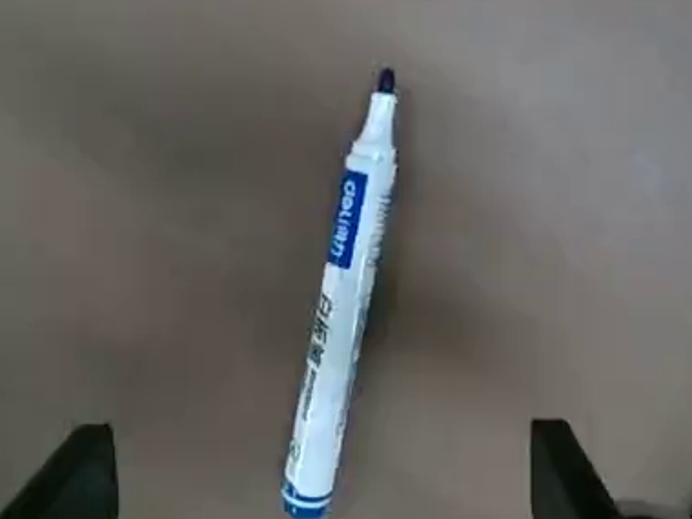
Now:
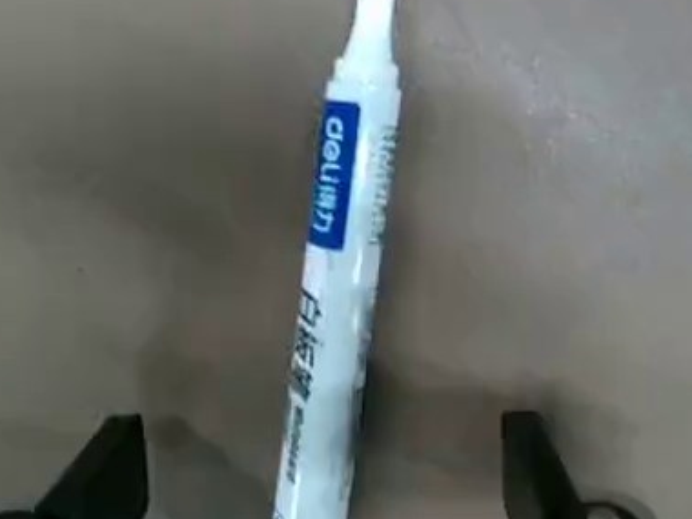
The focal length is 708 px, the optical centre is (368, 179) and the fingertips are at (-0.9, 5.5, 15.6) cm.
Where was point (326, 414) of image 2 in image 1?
[332, 375]
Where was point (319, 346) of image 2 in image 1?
[330, 331]
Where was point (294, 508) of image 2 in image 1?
[305, 438]
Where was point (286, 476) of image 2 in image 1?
[301, 415]
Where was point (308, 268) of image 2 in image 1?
[326, 277]
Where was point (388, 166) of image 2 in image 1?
[385, 214]
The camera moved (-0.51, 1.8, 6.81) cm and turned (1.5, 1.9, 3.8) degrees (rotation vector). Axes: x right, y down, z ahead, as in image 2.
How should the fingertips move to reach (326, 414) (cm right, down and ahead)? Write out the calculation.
In image 1: (332, 375)
Lens distortion: small, but the point shifts too little to triangulate reliably
Depth by eye: about 13.8 cm
Right of the camera = (x - centre x) * depth / focal length = (326 - 368) * 13.8 / 708 = -0.8 cm
Down from the camera = (y - centre y) * depth / focal length = (414 - 179) * 13.8 / 708 = 4.6 cm
Offset = (right, down, depth) - fingertips = (-0.8, 4.6, 13.8) - (-0.9, 5.5, 15.6) = (0.1, -0.9, -1.8) cm
Between the fingers? maybe
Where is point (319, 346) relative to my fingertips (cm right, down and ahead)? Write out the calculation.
In image 1: (330, 331)
Lens distortion: small
Corrected for the turn = (330, 331) rotated by (-1.5, -1.9, -3.8) degrees = (317, 354)
Disparity in y = 354 - 346 = 8 px, too small to triangulate
Depth by eye: about 13.7 cm
Right of the camera = (x - centre x) * depth / focal length = (319 - 368) * 13.7 / 708 = -0.9 cm
Down from the camera = (y - centre y) * depth / focal length = (346 - 179) * 13.7 / 708 = 3.2 cm
Offset = (right, down, depth) - fingertips = (-0.9, 3.2, 13.7) - (-0.9, 5.5, 15.6) = (0.0, -2.3, -1.9) cm
Between the fingers? no
